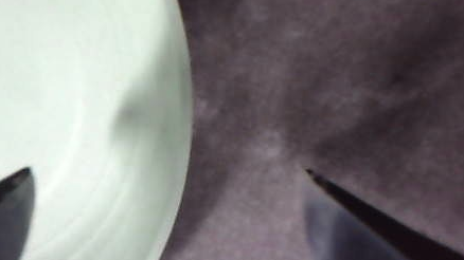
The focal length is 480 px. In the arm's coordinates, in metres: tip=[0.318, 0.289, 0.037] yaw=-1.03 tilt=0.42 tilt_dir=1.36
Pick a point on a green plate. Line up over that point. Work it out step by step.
Green plate: at (177, 101)
Spot straight below the gripper: (178, 177)
Gap right in the picture ≈ -0.002 m
Gap up in the picture ≈ 0.021 m
Picture right, in the arm's axes = (cos(yaw), sin(yaw)) = (cos(-1.03), sin(-1.03)) = (0.515, -0.857)
Picture up, in the arm's axes = (-sin(yaw), cos(yaw)) = (0.857, 0.515)
Move = gap right × picture right + gap up × picture up = -0.002 × (0.515, -0.857) + 0.021 × (0.857, 0.515) = (0.017, 0.013) m
Target = tip + move = (0.318, 0.289) + (0.017, 0.013) = (0.335, 0.302) m
Length of the move = √(0.017² + 0.013²) = 0.021 m
Lined up before the move (within 0.02 m)? 0.021 ≥ 0.02, so no
